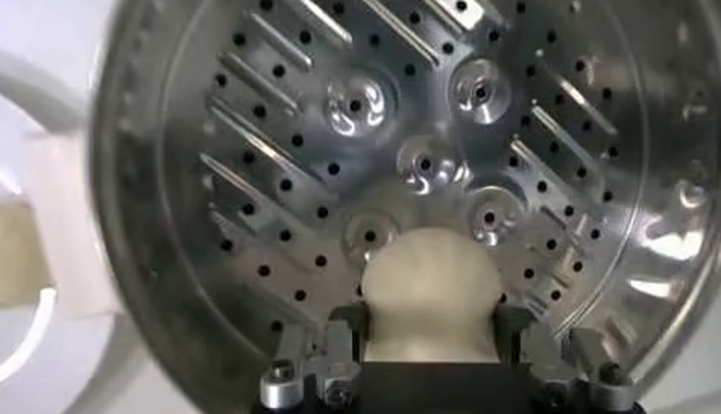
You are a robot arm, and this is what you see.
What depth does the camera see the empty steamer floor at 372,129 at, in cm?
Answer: 26.8 cm.
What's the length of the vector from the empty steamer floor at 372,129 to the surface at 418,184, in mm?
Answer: 39 mm.
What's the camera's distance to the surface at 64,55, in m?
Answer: 0.379 m.
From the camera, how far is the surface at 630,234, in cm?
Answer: 29.0 cm.
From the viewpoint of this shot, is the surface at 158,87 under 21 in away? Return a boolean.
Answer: True
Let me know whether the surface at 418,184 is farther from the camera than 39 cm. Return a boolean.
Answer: False
